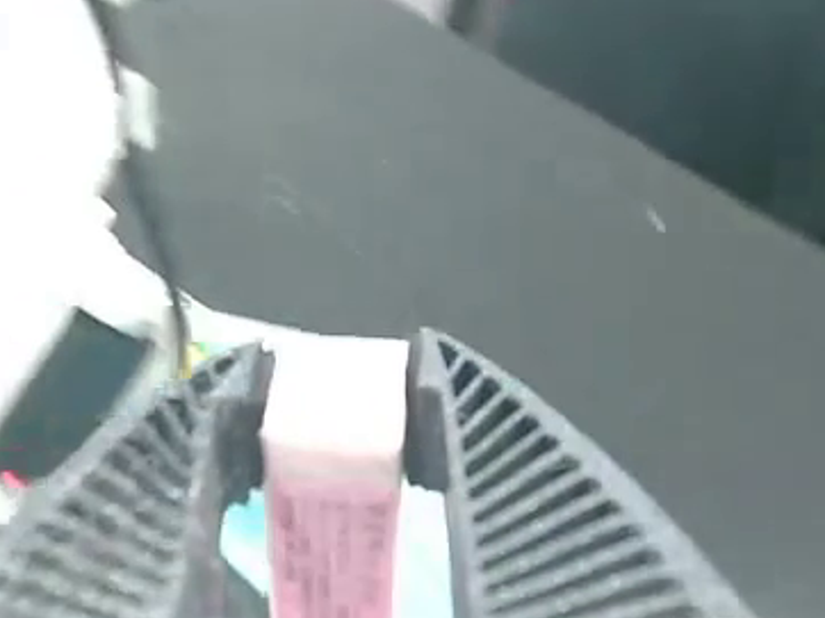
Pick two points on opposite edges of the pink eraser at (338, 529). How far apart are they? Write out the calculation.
True span ≈ 1.6 cm
Edges: (266, 526), (396, 533)
Span in pixels = √((396 − 266)² + (533 − 526)²) = 130 px
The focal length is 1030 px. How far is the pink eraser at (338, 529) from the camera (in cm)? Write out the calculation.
Distance from the camera = focal length × true span / span in pixels = 1030 × 1.6 / 130 = 12.7 cm
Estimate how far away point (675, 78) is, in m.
0.727
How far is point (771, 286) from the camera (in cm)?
47.1
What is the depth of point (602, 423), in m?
0.400
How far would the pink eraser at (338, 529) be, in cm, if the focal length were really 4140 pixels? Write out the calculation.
Distance from the camera = focal length × true span / span in pixels = 4140 × 1.6 / 130 = 51.0 cm
